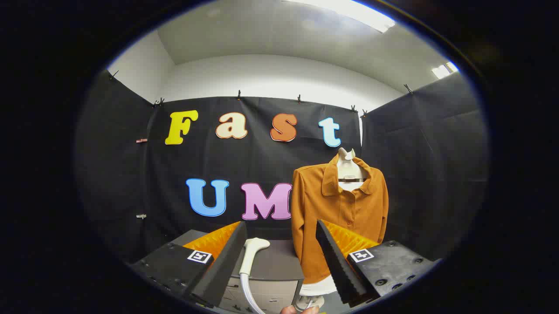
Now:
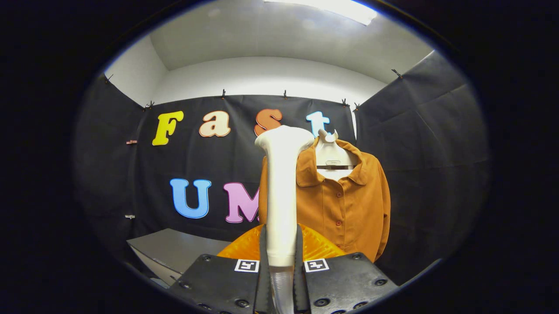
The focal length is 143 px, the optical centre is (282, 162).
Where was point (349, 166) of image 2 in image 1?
[360, 179]
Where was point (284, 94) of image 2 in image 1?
[299, 98]
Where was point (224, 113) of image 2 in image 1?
[240, 115]
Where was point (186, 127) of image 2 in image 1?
[202, 128]
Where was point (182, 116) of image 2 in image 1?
[196, 116]
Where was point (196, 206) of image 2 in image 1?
[214, 205]
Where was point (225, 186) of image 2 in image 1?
[242, 187]
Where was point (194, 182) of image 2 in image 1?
[212, 182]
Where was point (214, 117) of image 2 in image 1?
[230, 119]
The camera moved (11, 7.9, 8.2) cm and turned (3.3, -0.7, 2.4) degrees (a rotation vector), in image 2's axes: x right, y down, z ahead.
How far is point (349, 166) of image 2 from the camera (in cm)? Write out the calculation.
Same point in image 1: (360, 179)
Lens distortion: too large to triangulate
Depth ≈ 41.6 cm
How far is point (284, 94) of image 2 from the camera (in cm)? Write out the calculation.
Same point in image 1: (299, 98)
Lens distortion: too large to triangulate
Depth ≈ 108.9 cm
